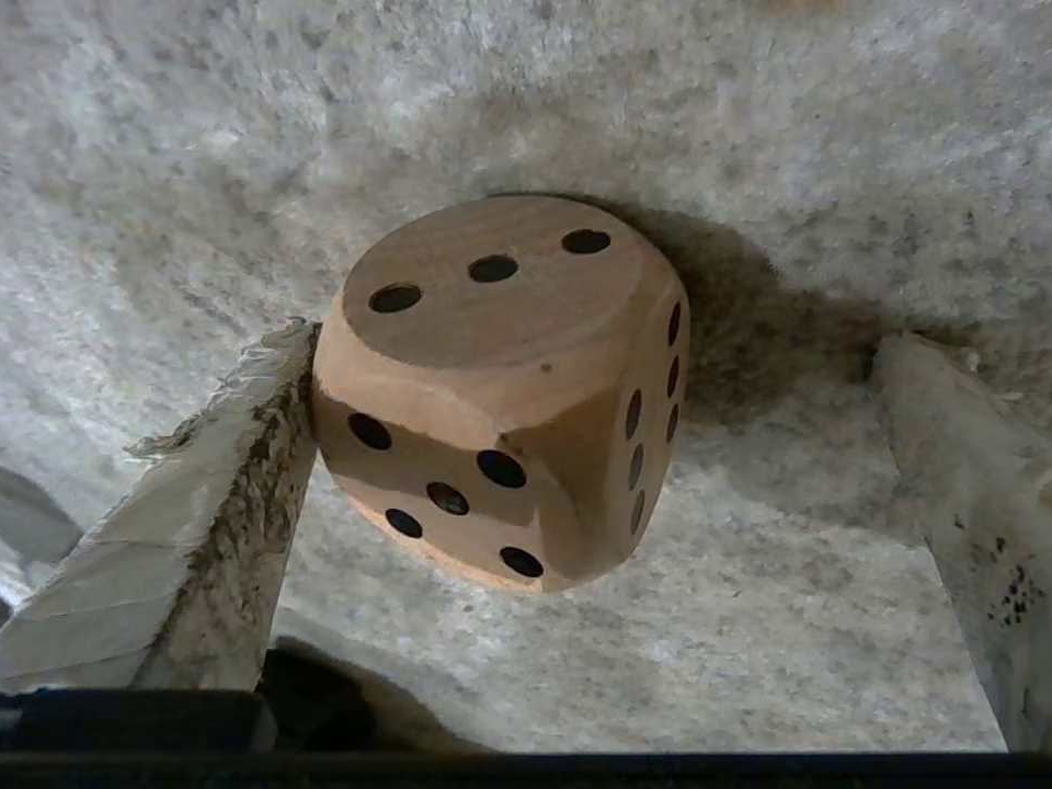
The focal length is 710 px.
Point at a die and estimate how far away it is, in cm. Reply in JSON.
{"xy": [499, 376], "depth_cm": 9.1}
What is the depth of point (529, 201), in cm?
12.2
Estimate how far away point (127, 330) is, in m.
0.21
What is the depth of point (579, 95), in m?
0.11
